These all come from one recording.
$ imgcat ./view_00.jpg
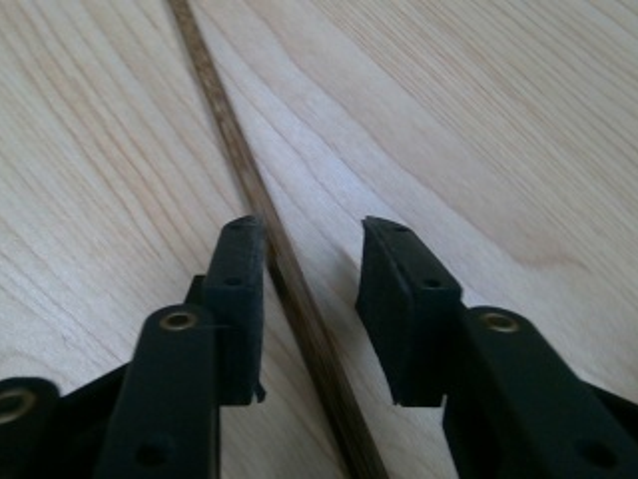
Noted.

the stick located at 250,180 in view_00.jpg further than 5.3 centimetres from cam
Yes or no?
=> yes
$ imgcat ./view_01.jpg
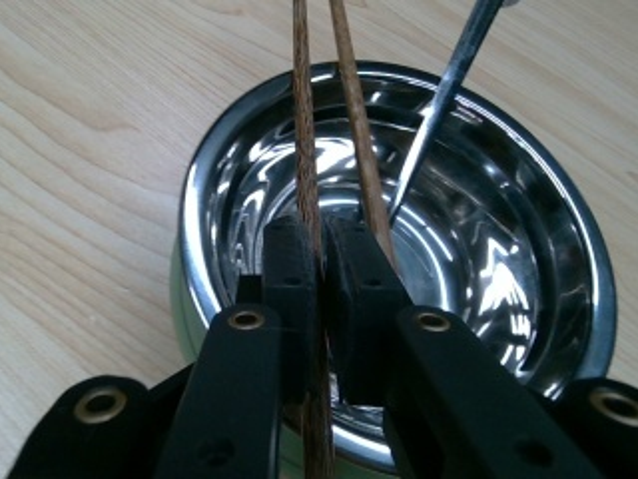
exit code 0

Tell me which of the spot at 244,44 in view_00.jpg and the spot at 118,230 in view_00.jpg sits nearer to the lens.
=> the spot at 118,230 in view_00.jpg
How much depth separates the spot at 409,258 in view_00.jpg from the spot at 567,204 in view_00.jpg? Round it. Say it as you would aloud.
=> five centimetres
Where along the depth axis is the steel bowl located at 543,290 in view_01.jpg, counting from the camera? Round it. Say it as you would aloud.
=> sixteen centimetres
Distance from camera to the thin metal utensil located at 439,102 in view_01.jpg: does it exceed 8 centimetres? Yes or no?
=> yes
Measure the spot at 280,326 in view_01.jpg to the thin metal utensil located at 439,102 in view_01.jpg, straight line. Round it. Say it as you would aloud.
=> thirteen centimetres
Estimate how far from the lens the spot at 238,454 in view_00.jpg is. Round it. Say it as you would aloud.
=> ten centimetres
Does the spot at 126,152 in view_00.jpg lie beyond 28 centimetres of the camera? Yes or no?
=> no
